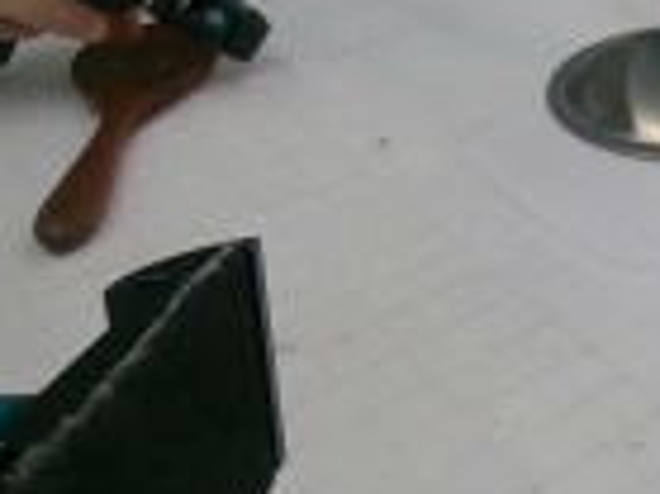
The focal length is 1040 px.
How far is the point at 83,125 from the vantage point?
0.54 metres

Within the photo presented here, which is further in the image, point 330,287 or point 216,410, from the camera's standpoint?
point 330,287

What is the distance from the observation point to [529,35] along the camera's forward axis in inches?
21.78

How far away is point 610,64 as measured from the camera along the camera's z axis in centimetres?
48.9

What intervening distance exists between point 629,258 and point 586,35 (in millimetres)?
216

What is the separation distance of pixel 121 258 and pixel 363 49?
0.20m

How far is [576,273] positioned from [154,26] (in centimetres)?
32.1

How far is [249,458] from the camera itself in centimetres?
9.4

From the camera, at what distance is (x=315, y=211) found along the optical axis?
0.43m

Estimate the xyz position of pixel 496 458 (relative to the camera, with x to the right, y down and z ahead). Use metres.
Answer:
(0.048, 0.061, 0.294)

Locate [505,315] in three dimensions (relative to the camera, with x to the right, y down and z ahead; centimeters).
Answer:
(6.0, 2.3, 34.8)

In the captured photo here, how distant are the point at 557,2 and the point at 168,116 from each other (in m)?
0.23

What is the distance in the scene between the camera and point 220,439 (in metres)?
0.09

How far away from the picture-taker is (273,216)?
0.44 metres

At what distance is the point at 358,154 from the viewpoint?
18.46 inches

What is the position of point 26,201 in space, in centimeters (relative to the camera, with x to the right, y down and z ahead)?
(-12.5, -1.9, 48.6)

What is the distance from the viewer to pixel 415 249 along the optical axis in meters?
0.40

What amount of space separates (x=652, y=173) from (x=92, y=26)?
283 millimetres

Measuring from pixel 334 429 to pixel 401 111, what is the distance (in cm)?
21.8
